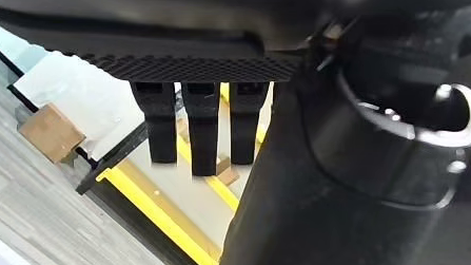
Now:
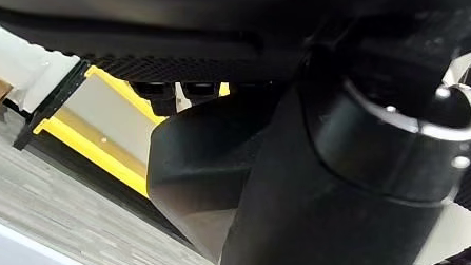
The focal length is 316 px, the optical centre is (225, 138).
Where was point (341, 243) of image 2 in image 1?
on the gripper
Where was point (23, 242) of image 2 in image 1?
out of view
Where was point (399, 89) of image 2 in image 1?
on the gripper
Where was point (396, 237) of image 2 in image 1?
on the gripper
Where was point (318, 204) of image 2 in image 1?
on the gripper
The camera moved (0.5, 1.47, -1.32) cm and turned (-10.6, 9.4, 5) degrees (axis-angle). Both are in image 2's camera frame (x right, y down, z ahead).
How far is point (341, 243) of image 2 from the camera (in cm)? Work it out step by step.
Same point in image 1: it moves with the camera, so can't triangulate
Depth by eye ≈ 7.4 cm
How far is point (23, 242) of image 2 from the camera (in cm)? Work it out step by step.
Same point in image 1: out of view, so can't triangulate
Depth by eye ≈ 41.3 cm
